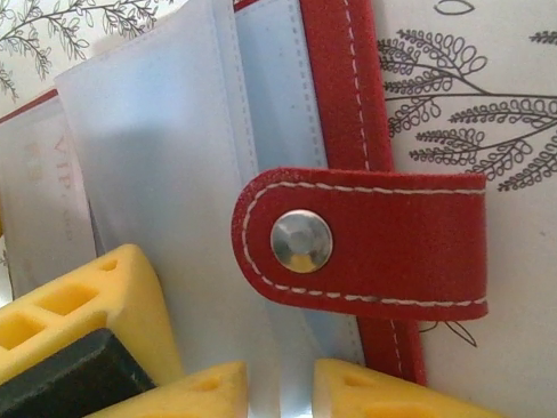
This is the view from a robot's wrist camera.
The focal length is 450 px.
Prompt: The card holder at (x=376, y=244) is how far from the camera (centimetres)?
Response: I'd estimate 7 centimetres.

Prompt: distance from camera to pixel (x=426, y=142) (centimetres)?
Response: About 8 centimetres from the camera.

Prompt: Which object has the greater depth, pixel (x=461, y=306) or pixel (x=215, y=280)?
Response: Pixel (x=215, y=280) is further.

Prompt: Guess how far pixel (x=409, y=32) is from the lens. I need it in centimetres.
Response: Its depth is about 8 centimetres.

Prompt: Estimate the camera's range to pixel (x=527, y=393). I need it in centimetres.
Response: 7 centimetres.

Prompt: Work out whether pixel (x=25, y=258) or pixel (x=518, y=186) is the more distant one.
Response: That's pixel (x=25, y=258).

